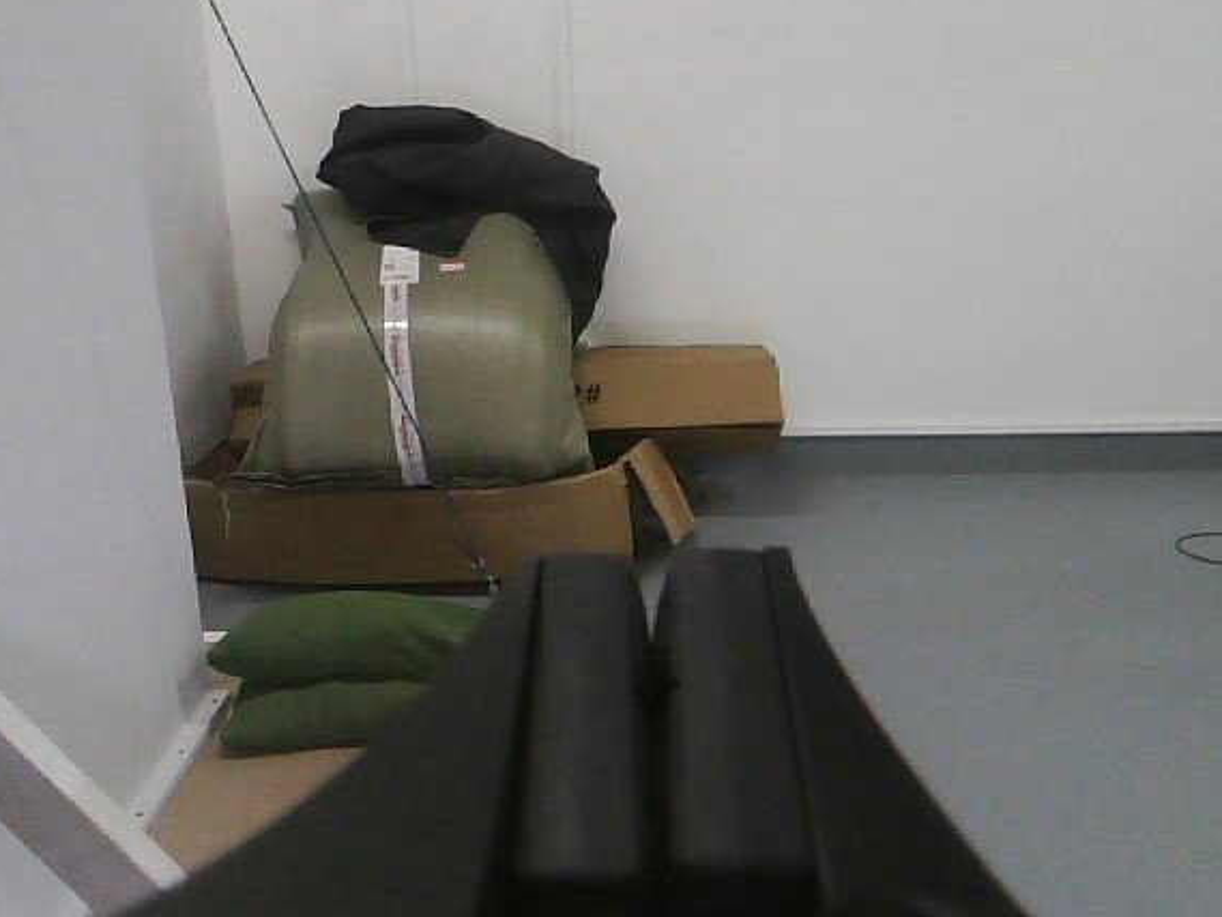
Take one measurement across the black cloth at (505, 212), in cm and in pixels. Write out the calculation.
Physical span ≈ 61.6 cm
Edge pixels: (336, 130), (606, 262)
Apparent span = √((606 − 336)² + (262 − 130)²) = 301 px
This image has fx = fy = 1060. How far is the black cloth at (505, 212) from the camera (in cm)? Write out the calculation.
Depth = focal length × physical span ÷ apparent span = 1060 × 61.6 ÷ 301 = 216.9 cm
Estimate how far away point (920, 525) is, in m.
2.354
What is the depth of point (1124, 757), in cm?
157.7
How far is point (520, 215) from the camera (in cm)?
220.4
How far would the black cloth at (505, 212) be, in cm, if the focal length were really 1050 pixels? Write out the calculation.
Depth = focal length × physical span ÷ apparent span = 1050 × 61.6 ÷ 301 = 214.9 cm
